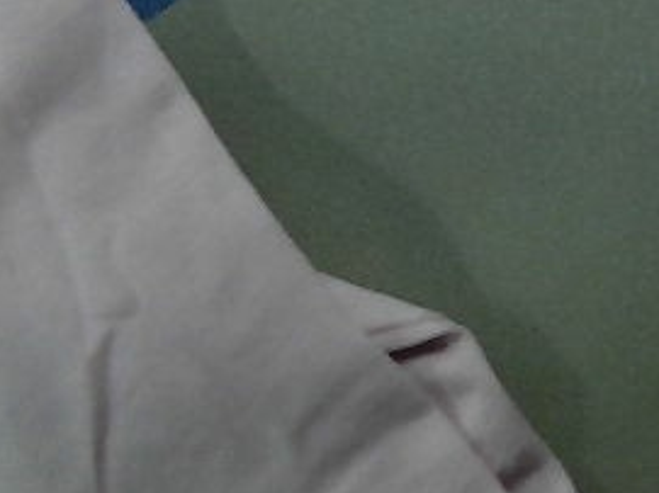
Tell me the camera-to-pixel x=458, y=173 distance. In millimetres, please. 180 mm
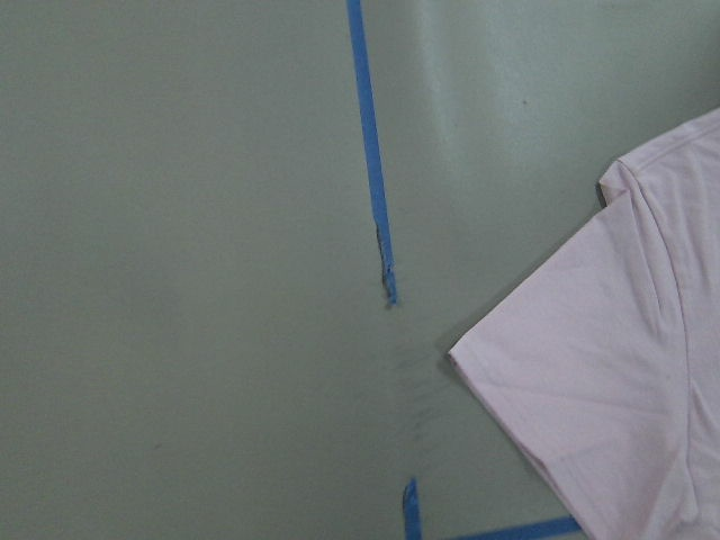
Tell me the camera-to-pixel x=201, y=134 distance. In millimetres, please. 312 mm
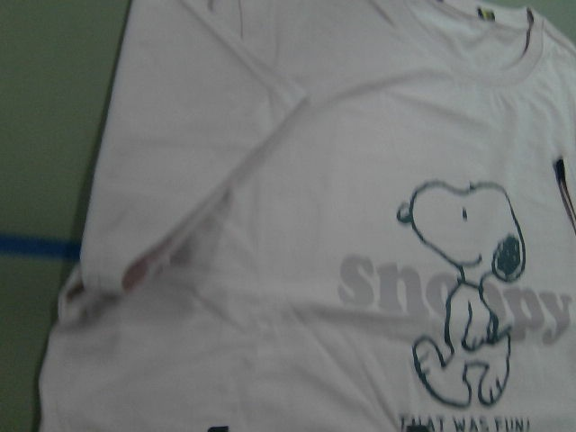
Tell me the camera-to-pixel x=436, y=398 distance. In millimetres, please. 278 mm
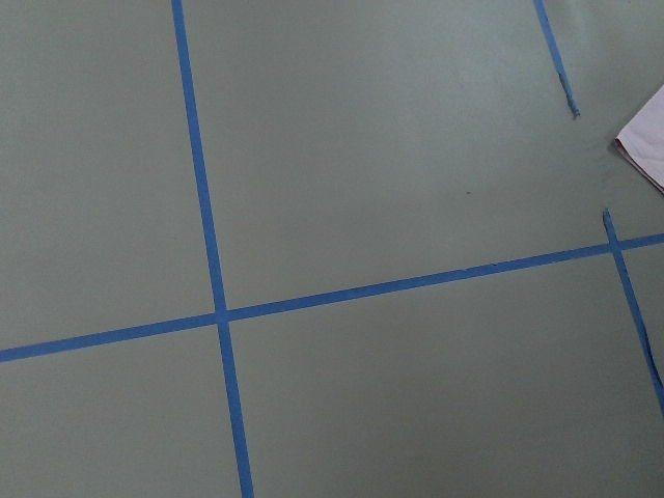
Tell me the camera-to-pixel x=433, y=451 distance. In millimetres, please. 433 mm
